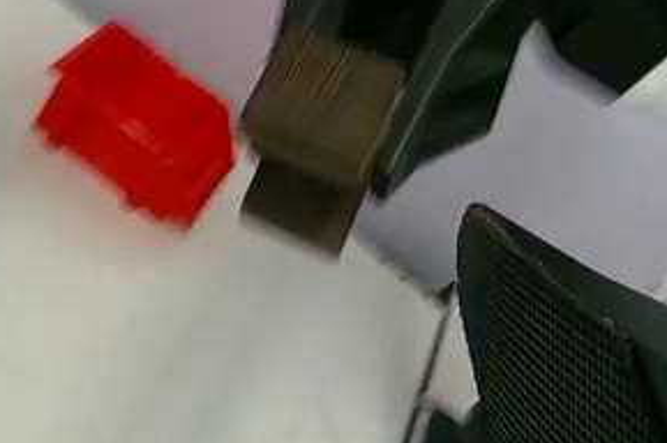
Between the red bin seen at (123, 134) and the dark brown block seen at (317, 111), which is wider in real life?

The red bin

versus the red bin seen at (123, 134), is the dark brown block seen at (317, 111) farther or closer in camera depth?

Closer

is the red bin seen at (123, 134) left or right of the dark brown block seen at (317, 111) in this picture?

Left

